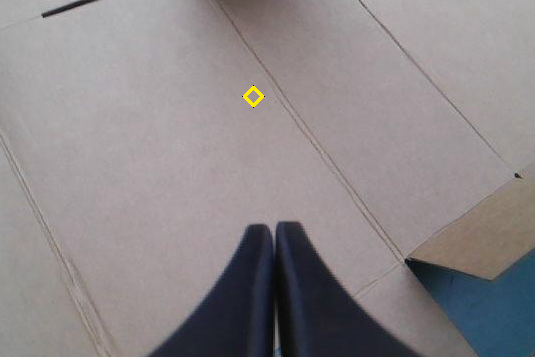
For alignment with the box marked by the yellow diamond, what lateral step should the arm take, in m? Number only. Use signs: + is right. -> -0.011
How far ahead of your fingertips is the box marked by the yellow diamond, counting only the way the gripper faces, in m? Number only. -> 0.248
